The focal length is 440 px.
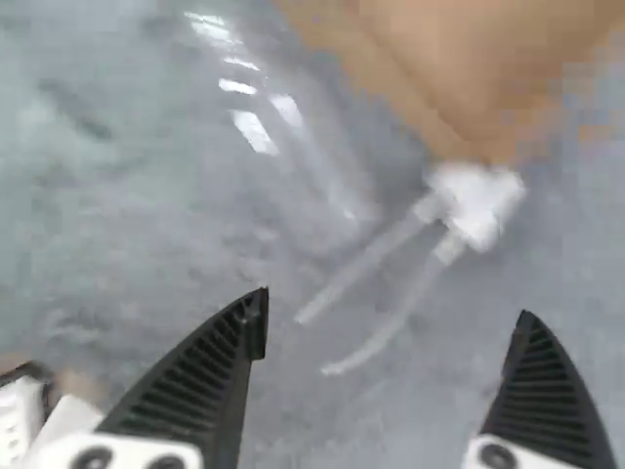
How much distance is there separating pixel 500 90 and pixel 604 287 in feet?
0.450

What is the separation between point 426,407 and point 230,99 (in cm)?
20.9

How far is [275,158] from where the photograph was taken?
21.7cm

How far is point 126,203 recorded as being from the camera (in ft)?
0.692

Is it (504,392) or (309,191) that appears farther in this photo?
(309,191)

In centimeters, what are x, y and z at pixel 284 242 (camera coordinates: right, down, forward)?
(-1.9, 0.4, 22.8)

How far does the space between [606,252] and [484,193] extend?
9.0 cm

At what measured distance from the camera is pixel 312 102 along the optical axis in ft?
0.700

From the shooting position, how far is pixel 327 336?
0.805 ft

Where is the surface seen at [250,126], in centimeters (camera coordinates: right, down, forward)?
(-3.4, -5.2, 21.2)

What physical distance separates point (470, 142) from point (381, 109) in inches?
2.05

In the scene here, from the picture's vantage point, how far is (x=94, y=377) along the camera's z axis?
0.228m

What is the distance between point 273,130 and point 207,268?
77mm

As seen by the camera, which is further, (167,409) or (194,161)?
(194,161)

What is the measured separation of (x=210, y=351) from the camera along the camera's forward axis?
109mm

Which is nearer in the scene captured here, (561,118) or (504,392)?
(504,392)

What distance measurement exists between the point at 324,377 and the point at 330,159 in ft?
0.404

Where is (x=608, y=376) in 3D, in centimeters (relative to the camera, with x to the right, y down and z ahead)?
(18.6, 9.1, 28.6)

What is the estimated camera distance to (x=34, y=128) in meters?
0.196

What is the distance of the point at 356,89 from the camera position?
215 mm

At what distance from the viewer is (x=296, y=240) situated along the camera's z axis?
0.750ft
